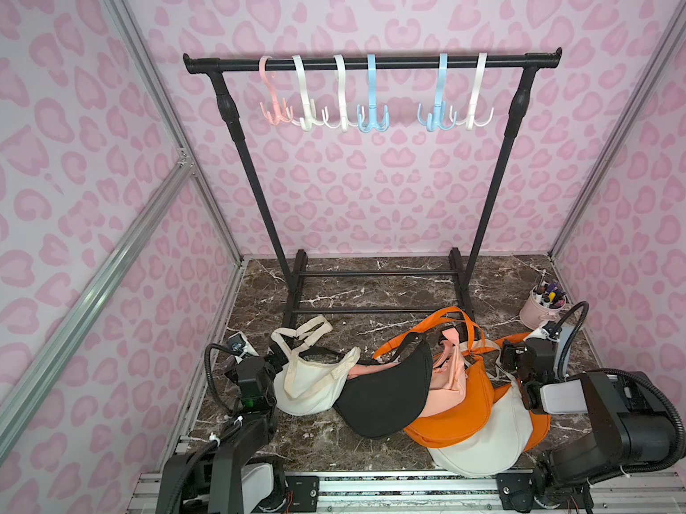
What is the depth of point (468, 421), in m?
0.800
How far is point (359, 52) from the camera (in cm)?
79.0
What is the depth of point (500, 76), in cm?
83.1
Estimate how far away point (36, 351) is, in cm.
54.7
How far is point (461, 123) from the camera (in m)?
0.671
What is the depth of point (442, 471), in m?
0.778
